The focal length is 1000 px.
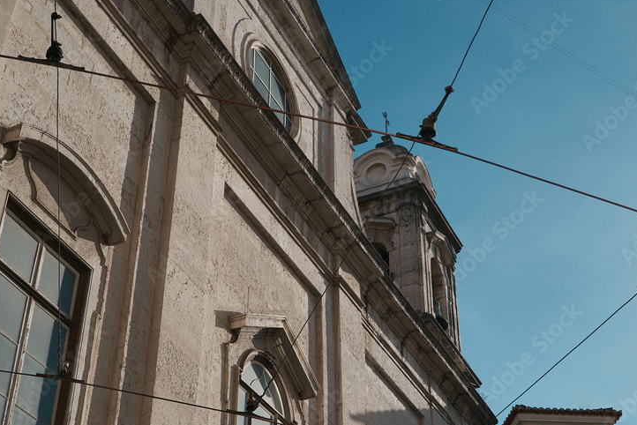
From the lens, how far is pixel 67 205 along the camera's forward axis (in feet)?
28.5

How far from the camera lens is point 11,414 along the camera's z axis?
24.0 ft

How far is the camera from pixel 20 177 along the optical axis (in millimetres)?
8137

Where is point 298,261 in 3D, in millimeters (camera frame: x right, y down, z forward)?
(-257, 633, 12959)

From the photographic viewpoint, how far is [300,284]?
13.0 metres

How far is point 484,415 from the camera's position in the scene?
18831 millimetres

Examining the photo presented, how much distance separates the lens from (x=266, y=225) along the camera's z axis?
12.3m

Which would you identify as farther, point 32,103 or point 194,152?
point 194,152

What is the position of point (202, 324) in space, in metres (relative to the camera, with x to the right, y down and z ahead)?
(-1.14, 1.10, 9.85)

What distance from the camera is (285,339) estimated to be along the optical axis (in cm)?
1163

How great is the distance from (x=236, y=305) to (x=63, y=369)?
3.78 metres

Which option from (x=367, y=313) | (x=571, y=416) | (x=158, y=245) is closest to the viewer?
(x=158, y=245)

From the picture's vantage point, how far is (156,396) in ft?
28.2

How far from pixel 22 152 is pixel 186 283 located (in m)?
2.21

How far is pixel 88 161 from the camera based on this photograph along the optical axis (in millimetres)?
8999

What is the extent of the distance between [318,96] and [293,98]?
111cm

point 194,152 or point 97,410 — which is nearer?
point 97,410

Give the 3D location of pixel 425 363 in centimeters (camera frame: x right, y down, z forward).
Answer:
(181, 256, 1701)

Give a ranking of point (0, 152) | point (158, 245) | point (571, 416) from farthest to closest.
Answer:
point (571, 416) → point (158, 245) → point (0, 152)

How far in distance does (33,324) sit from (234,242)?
3819 mm

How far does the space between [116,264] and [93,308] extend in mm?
619

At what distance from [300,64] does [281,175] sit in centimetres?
324

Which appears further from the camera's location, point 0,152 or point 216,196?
point 216,196
